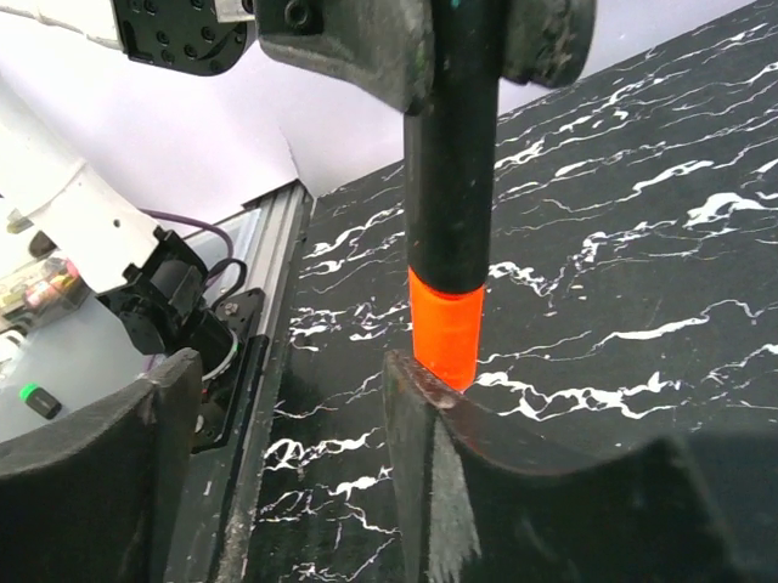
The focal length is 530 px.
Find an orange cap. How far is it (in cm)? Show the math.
Pixel: (444, 312)
Edges: (413, 328), (480, 335)
Apparent span = √((480 − 413)² + (335 − 328)²) = 67 px
True span ≈ 1.4 cm
Depth = focal length × true span / apparent span = 530 × 1.4 / 67 = 11.1 cm
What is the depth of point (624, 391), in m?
0.304
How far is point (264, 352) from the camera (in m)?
0.514
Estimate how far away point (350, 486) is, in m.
0.357
